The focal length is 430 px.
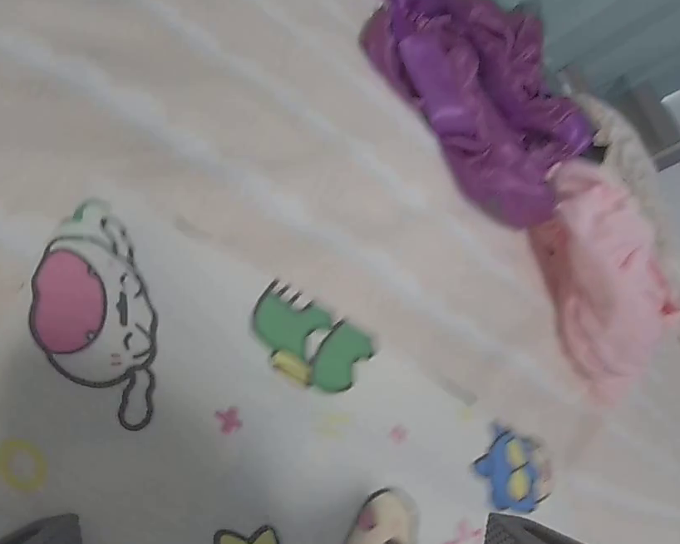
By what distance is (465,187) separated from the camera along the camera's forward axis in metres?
0.343

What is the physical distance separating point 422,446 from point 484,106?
0.311 meters

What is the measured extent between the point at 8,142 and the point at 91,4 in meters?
0.097

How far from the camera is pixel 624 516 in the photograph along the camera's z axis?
0.372 m

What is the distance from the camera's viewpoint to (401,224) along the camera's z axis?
26.3 centimetres

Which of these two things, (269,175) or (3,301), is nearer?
(3,301)

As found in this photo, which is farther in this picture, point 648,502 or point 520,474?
point 648,502

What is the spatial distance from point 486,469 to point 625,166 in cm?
122.4

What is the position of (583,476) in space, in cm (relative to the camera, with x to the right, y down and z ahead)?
(21.2, 16.6, 32.1)

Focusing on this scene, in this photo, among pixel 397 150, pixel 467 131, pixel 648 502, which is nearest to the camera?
pixel 397 150

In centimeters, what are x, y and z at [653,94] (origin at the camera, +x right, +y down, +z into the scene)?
(125.4, -71.6, 148.2)

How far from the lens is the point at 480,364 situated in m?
0.265

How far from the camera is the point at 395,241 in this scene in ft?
0.825

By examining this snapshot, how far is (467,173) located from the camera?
0.338 metres

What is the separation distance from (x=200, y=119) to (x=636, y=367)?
420 millimetres

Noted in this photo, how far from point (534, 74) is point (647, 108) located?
1.533 m

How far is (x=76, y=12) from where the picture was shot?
6.42 inches

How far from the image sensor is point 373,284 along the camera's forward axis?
0.223m

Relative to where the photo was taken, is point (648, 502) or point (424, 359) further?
point (648, 502)

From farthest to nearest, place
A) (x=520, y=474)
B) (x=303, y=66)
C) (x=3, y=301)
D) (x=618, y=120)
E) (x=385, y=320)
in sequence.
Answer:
(x=618, y=120) → (x=303, y=66) → (x=385, y=320) → (x=520, y=474) → (x=3, y=301)

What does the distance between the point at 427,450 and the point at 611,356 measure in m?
0.285

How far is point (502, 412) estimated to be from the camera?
0.859 feet

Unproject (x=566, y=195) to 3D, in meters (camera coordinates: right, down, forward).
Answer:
(0.217, -0.075, 0.394)
